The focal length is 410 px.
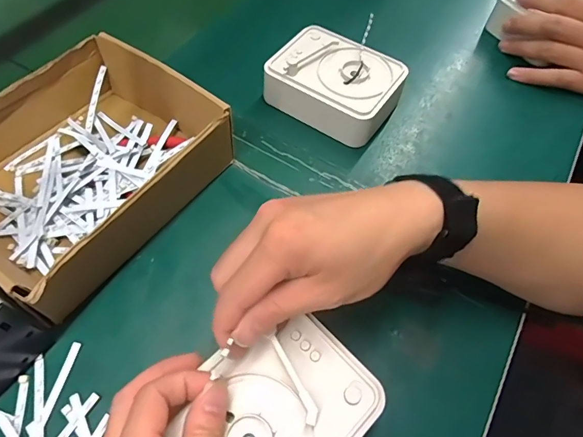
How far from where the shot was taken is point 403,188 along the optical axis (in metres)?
0.264

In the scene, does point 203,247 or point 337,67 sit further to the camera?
point 337,67

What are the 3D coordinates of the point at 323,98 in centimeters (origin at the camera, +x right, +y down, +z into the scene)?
(3.0, -11.6, 39.4)

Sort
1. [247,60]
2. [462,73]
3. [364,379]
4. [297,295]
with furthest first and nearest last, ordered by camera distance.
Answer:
[247,60], [462,73], [364,379], [297,295]

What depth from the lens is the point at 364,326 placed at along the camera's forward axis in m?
0.324

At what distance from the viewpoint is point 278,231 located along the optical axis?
0.229m

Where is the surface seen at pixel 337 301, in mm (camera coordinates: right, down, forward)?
(26, 48, 241)

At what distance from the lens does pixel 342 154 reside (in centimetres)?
41.4

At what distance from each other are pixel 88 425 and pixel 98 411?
1.0 cm

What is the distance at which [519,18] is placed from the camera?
0.480 m

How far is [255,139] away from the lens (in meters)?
0.418

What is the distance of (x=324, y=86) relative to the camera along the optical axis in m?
0.400

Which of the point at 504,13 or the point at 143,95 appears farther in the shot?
the point at 504,13

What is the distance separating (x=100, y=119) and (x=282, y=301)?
29.6 centimetres

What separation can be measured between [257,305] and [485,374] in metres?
0.206

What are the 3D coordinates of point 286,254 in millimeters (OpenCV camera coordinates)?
(-3, 20, 225)

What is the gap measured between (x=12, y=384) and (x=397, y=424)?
0.280 m

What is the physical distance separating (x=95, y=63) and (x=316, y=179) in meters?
0.252

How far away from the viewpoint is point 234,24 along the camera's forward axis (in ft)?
3.611

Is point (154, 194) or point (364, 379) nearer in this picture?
point (364, 379)

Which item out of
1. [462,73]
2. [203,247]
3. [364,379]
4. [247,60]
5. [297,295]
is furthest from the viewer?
[247,60]

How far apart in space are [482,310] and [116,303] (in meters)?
0.292

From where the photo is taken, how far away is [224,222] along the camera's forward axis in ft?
1.185
